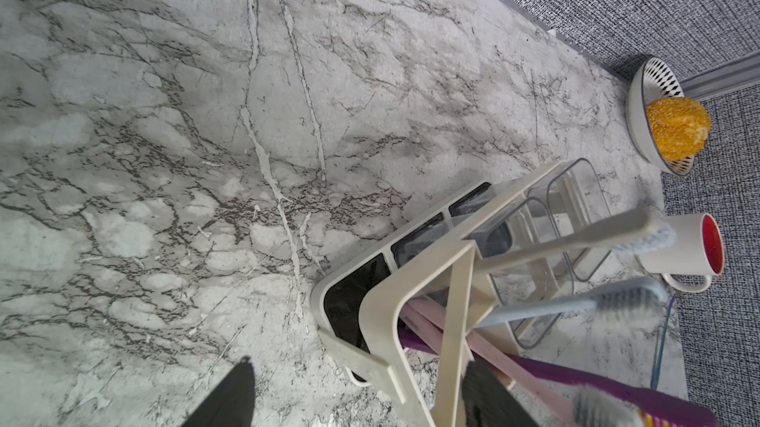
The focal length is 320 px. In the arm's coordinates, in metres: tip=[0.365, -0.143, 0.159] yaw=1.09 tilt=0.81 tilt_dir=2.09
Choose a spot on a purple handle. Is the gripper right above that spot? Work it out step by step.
Purple handle: pixel (665, 407)
Spot straight below the gripper: (250, 312)
Offset right in the picture ≈ 0.146 m
Offset up in the picture ≈ -0.027 m
Picture right, in the arm's axes = (cos(yaw), sin(yaw)) = (cos(1.09), sin(1.09)) = (0.462, 0.887)
Picture up, in the arm's axes = (-sin(yaw), cos(yaw)) = (-0.887, 0.462)
Move = offset right × picture right + offset up × picture up = 0.146 × (0.462, 0.887) + (-0.027) × (-0.887, 0.462) = (0.091, 0.117) m
New position = tip + move = (0.365, -0.143) + (0.091, 0.117) = (0.456, -0.026) m
Distance to move = √(0.091² + 0.117²) = 0.148 m
Lined up (within 0.02 m)? 0.148 ≥ 0.02, so no
